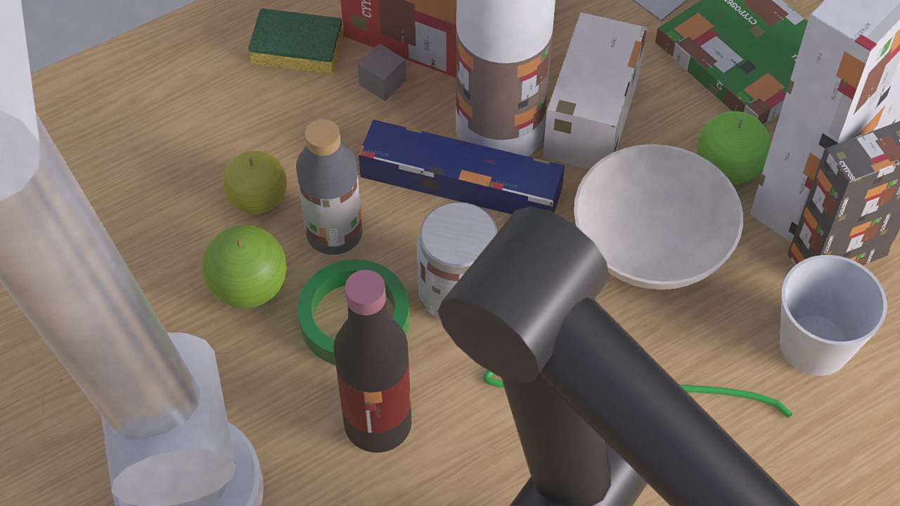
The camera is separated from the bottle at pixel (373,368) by 1.2 meters.
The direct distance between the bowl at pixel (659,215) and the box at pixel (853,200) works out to 0.2 meters.
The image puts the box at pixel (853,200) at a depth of 1.3 meters.
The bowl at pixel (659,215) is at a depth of 1.4 meters.
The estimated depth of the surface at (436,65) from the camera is 1.5 meters.
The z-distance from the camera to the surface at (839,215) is 1.3 meters.
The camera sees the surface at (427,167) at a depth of 1.4 meters.
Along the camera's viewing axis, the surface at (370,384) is 1.2 meters out.
